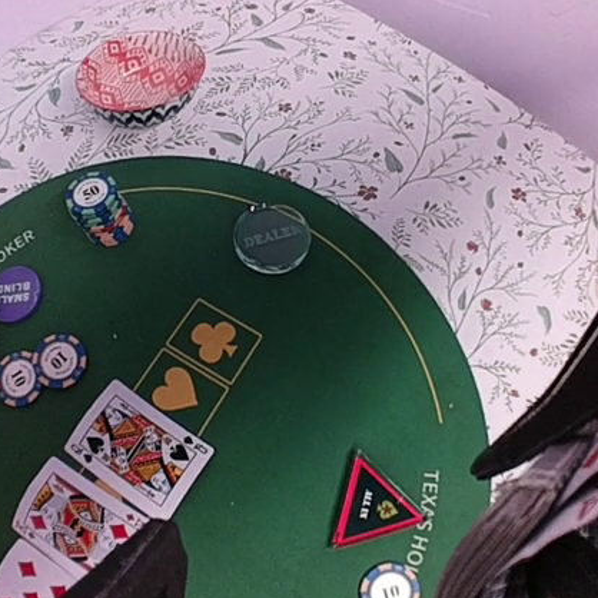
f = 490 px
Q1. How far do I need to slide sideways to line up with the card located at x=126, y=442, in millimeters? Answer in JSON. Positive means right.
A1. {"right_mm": -147}

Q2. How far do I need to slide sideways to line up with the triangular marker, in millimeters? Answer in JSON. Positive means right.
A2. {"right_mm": 13}

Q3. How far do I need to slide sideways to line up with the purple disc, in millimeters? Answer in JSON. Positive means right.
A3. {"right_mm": -254}

